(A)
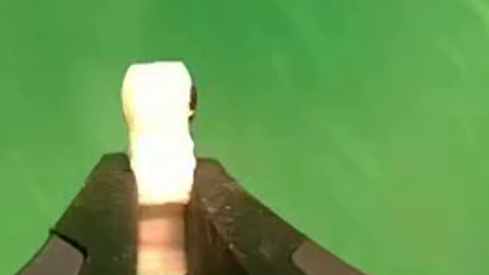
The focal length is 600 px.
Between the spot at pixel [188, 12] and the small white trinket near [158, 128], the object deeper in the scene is the spot at pixel [188, 12].
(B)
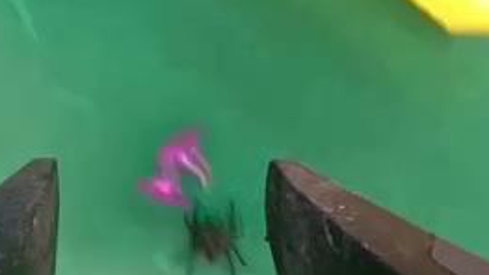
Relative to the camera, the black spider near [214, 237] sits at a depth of 25.4 cm.
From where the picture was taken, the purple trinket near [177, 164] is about 25.5 cm away.
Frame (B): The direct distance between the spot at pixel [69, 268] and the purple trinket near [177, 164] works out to 6.3 cm.
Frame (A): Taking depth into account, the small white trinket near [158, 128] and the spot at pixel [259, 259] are 4.1 cm apart.
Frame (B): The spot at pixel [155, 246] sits 25.2 cm from the camera.
